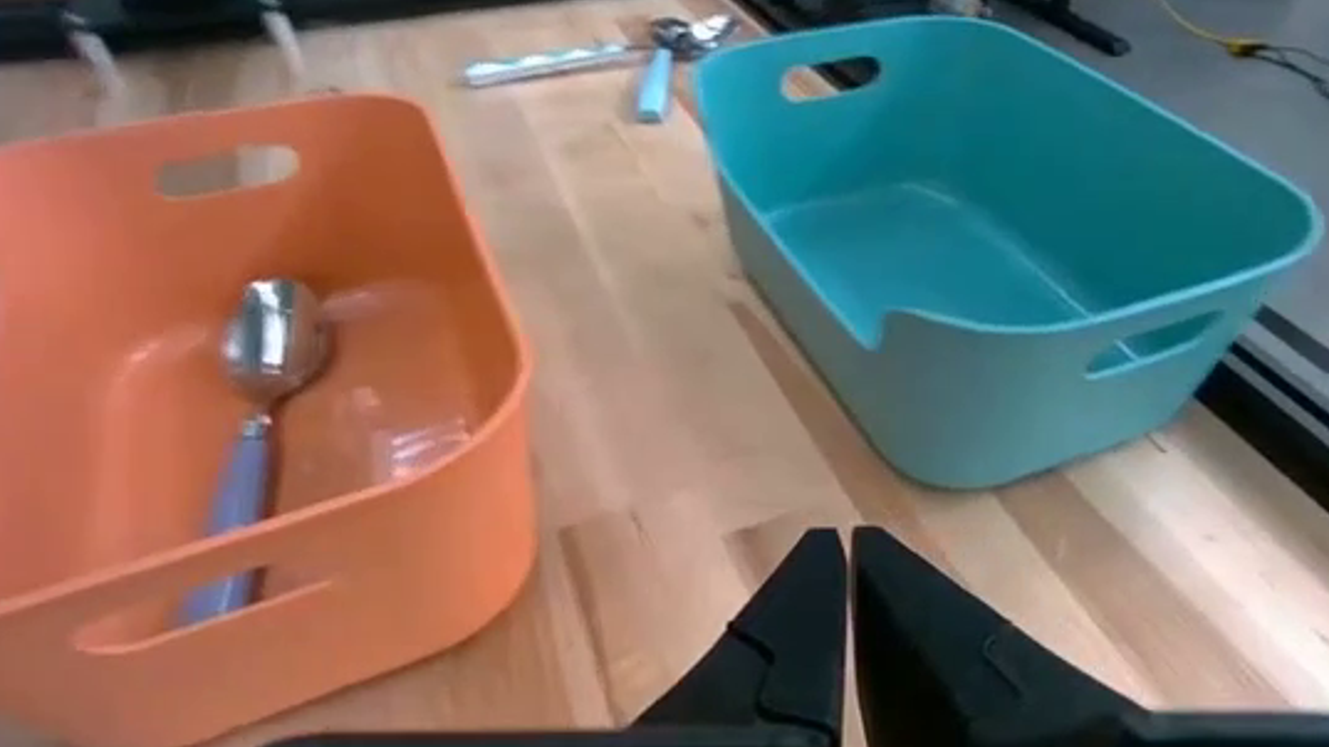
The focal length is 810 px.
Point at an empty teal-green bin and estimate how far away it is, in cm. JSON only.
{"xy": [1006, 223], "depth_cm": 36.1}
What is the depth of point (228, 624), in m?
0.17
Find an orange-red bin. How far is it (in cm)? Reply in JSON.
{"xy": [115, 275], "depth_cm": 27.8}
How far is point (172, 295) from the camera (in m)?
0.29
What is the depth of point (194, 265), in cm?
29.1
